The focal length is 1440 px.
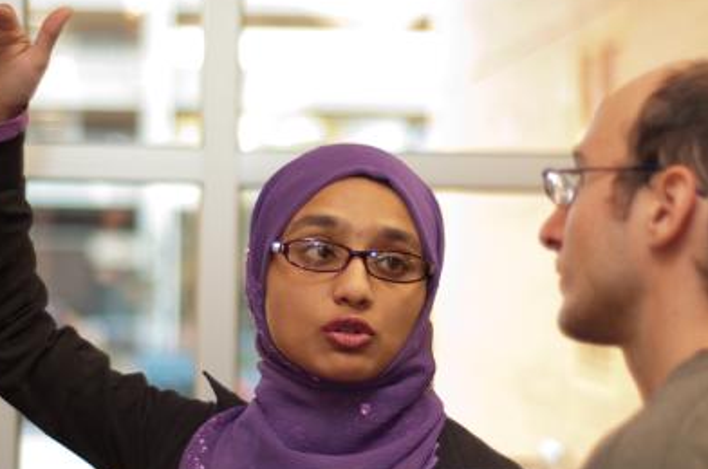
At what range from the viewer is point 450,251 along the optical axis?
79.8 inches

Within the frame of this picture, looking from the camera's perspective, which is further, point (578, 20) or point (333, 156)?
point (578, 20)

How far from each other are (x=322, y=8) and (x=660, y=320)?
5.10ft

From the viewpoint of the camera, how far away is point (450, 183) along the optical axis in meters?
2.04

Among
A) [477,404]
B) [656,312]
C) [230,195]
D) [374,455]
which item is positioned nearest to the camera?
[656,312]

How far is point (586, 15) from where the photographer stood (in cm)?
455

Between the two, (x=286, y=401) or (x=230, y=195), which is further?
(x=230, y=195)

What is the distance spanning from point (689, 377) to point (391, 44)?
196cm

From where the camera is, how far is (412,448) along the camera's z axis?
5.39 feet

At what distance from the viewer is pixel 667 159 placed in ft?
3.87

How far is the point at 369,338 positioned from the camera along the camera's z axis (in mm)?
1605

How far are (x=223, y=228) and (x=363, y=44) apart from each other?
3.34 ft

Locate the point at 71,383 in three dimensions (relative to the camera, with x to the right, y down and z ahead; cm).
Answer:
(-33, 18, 170)

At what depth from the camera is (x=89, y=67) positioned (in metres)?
3.48

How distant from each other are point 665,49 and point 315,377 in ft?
8.72

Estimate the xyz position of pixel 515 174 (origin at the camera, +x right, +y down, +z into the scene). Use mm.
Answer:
(232, -87, 2061)

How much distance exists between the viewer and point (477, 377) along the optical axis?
8.80 feet

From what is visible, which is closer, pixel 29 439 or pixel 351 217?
pixel 351 217

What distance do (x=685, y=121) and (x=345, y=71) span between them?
1815mm

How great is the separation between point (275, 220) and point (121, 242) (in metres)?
2.38

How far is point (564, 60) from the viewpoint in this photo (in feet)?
14.5

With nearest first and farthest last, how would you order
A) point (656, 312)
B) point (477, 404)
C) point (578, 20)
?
point (656, 312), point (477, 404), point (578, 20)

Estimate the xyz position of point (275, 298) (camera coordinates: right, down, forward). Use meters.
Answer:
(-0.09, 0.07, 1.64)
